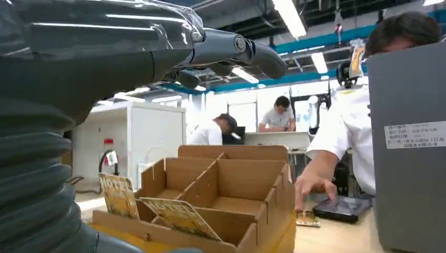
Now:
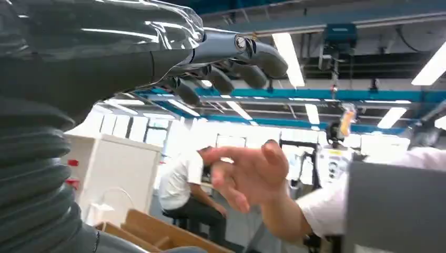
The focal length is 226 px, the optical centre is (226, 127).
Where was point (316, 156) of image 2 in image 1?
[331, 100]
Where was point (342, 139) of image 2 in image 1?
[355, 79]
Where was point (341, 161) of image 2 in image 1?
[356, 98]
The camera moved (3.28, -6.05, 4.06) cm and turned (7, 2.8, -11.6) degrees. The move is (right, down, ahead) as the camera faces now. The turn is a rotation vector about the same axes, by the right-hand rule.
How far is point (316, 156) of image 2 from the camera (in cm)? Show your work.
In image 1: (331, 100)
Lens distortion: small
Without the rotation = (331, 100) rotated by (-7, -2.8, 11.6) degrees = (318, 148)
Disparity in y = 148 − 156 = -8 px, too small to triangulate
Depth by eye ≈ 173.9 cm
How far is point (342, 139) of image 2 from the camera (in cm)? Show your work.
In image 1: (355, 79)
Lens distortion: small
Without the rotation = (355, 79) rotated by (-7, -2.8, 11.6) degrees = (343, 133)
Disparity in y = 133 − 139 = -6 px, too small to triangulate
Depth by eye ≈ 171.2 cm
